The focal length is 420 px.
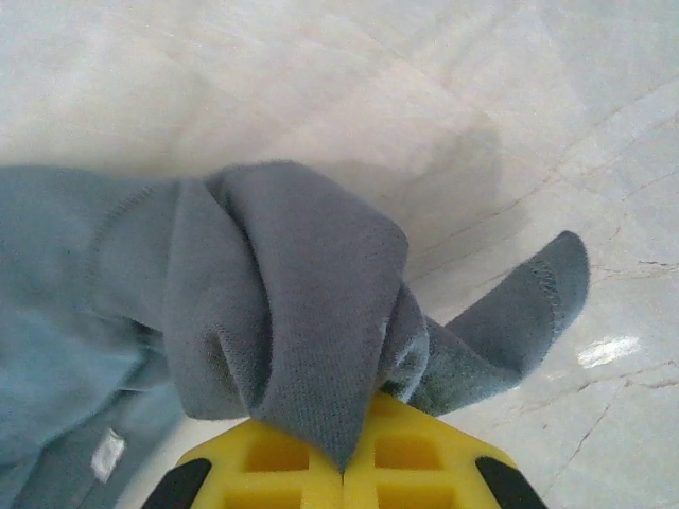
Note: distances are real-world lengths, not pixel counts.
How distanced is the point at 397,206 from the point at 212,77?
0.369 ft

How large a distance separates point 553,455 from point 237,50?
251 millimetres

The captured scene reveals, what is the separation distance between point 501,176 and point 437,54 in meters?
0.059

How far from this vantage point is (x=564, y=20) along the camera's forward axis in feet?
0.531

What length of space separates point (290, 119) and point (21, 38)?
0.169 meters

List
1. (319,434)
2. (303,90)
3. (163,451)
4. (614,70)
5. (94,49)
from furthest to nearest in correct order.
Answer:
(163,451)
(94,49)
(303,90)
(614,70)
(319,434)

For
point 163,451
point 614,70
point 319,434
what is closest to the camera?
point 319,434

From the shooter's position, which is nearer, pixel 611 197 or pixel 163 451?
pixel 611 197

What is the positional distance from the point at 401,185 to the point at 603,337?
0.370 ft

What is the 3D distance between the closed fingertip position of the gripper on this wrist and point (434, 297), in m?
0.119

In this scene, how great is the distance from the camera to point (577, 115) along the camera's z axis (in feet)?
0.551

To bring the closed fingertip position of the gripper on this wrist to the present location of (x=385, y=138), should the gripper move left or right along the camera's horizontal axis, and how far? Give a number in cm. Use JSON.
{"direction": "right", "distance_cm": 2.2}

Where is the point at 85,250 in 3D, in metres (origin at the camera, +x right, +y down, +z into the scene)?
(-0.128, -0.003, 0.213)

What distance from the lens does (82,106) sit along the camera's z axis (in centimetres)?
23.3

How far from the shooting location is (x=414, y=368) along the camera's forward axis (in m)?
0.080

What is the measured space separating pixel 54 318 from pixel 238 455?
0.726 ft

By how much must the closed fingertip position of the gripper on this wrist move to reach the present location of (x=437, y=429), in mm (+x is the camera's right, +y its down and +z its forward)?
(16, -5, -21)

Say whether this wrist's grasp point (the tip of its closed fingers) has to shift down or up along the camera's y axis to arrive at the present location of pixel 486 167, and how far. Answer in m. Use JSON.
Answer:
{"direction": "up", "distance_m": 0.074}

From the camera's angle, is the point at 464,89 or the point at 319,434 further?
the point at 464,89

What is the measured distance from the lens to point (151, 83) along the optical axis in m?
0.218

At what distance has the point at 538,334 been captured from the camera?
11.3 centimetres

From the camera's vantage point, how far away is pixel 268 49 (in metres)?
0.197

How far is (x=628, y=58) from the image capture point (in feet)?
0.522

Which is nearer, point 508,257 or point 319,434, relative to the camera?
point 319,434

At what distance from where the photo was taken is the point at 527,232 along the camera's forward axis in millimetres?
183

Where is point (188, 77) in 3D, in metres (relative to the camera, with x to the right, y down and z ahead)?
(-0.075, -0.091, 0.211)

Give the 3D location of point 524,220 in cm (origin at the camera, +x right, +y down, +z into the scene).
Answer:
(8.3, -1.6, 18.2)
